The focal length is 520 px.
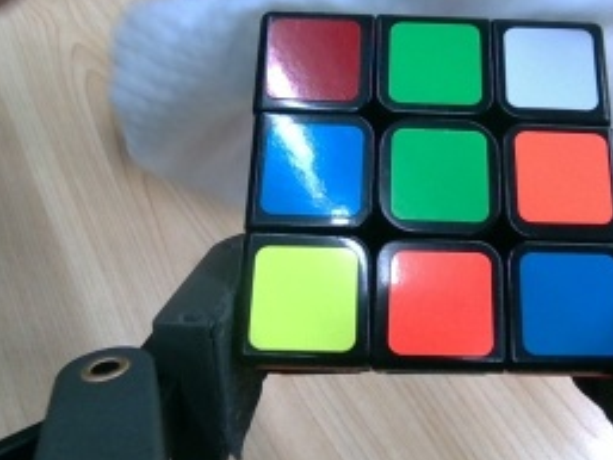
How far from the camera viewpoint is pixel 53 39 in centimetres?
31.9

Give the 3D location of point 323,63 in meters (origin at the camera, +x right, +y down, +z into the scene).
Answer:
(0.003, -0.027, 0.084)

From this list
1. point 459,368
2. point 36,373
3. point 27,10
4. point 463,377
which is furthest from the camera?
point 27,10

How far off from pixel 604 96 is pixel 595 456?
196mm

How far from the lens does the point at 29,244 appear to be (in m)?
0.207

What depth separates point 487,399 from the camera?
0.217m

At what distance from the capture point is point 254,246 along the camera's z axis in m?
0.081

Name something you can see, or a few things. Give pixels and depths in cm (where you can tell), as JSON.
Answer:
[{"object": "tissue", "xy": [194, 82]}, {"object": "scrambled puzzle cube", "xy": [437, 189], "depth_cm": 7.9}]

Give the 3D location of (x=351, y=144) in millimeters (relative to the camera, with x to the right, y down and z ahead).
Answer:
(7, -13, 82)

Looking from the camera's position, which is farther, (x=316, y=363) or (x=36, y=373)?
(x=36, y=373)

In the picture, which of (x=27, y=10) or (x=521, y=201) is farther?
(x=27, y=10)

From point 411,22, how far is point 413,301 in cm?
4.5

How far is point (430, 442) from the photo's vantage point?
0.193 m

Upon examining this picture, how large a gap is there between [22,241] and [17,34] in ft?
0.529

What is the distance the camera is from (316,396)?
193 millimetres

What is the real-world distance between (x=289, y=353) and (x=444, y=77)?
49 millimetres

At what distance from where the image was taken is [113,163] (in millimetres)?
255

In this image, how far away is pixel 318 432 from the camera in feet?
0.599
